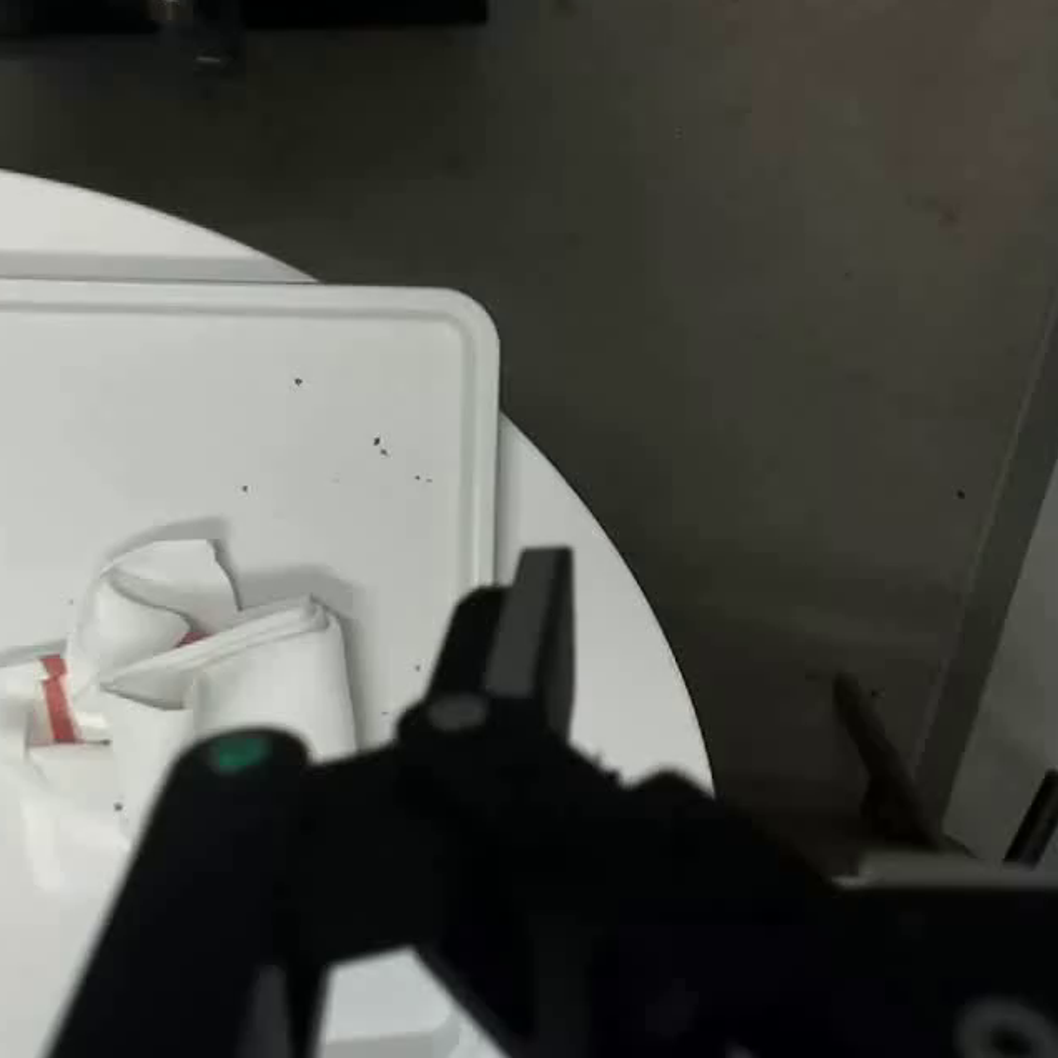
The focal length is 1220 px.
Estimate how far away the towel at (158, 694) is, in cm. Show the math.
Real span ≈ 18.1 cm
Endpoints: (3, 776), (324, 607)
Apparent span = √((324 − 3)² + (776 − 607)²) = 363 px
Distance = focal length × real span / apparent span = 1220 × 18.1 / 363 = 60.8 cm
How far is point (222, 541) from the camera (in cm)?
62.9
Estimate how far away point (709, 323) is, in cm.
145.4
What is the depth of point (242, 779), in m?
0.106
